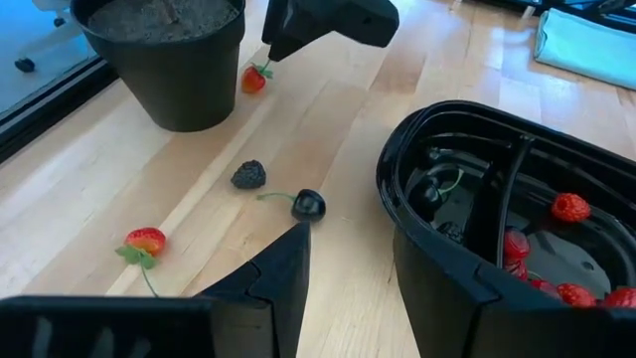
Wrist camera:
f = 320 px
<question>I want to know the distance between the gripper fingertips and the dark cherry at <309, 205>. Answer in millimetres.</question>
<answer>I'd put it at 128 millimetres.</answer>
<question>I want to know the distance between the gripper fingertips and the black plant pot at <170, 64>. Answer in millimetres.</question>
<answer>I'd put it at 187 millimetres.</answer>
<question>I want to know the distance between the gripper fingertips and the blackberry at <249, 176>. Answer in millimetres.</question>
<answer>I'd put it at 157 millimetres.</answer>
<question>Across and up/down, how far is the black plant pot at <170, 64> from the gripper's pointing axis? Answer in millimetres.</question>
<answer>The gripper should go 114 millimetres left and 57 millimetres up.</answer>
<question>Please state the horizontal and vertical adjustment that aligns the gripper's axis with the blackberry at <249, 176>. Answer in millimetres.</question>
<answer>The alignment correction needed for the blackberry at <249, 176> in the gripper's frame is 66 millimetres left and 26 millimetres down.</answer>
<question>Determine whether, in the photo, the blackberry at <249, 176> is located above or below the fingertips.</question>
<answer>In the photo, the blackberry at <249, 176> is above the fingertips.</answer>
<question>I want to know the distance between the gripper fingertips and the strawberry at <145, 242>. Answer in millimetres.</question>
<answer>I'd put it at 160 millimetres.</answer>
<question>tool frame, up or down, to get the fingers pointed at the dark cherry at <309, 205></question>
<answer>To aim directly at the dark cherry at <309, 205>, the end effector must shift, in its own frame, down.</answer>
